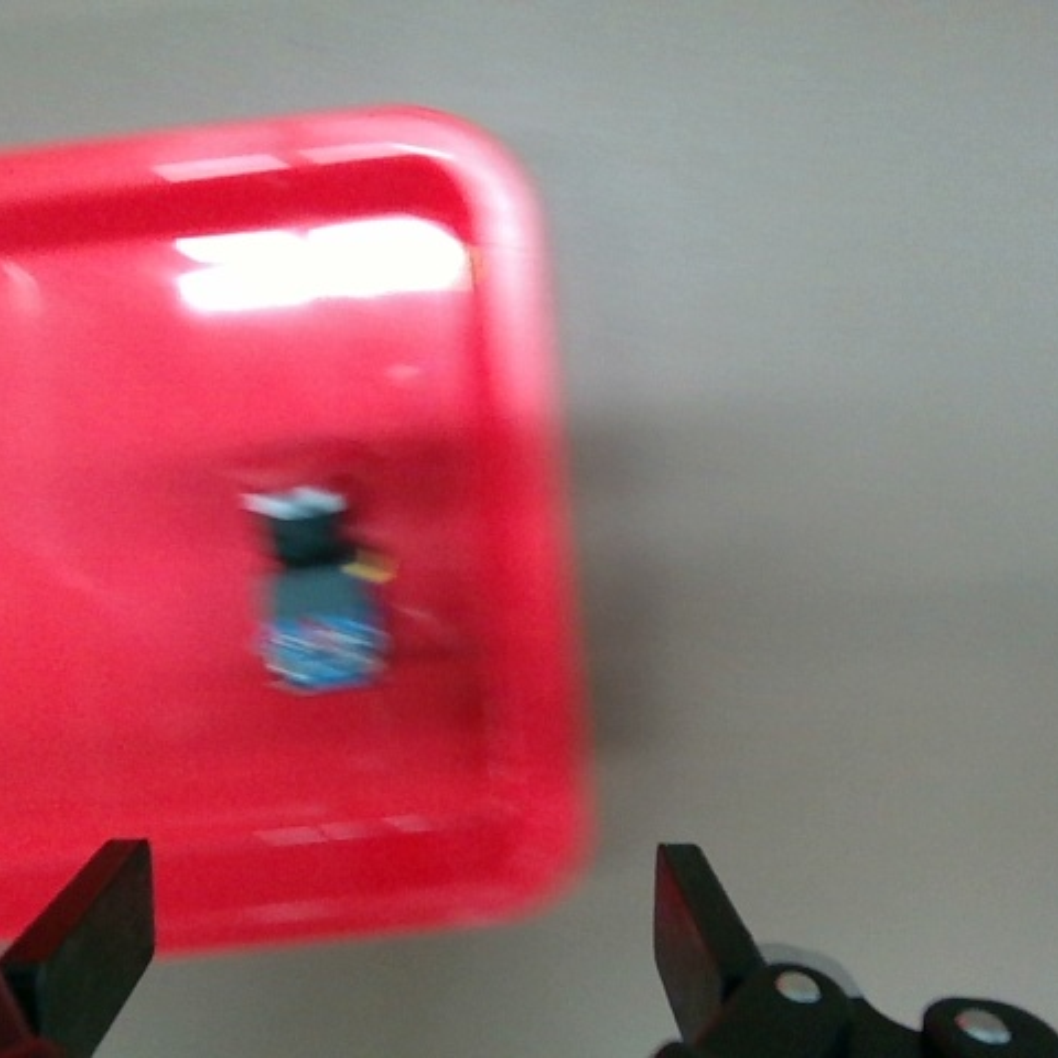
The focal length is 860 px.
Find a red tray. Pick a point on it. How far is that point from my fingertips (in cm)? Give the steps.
Where the fingertips would meet: pixel (407, 861), depth ≈ 16.4 cm
Red tray: pixel (36, 362), depth ≈ 27.7 cm
Ahead = object depth - fingertip depth = 27.7 - 16.4 = 11.3 cm
Right of the fingertips ≈ -12.8 cm
Down from the fingertips ≈ -12.0 cm
Total distance = √(ahead² + right² + down²) = √(11.3² + (-12.8)² + (-12.0)²) = 20.9 cm
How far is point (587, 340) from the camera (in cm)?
28.1
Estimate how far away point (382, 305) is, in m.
0.275
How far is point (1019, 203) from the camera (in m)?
0.275
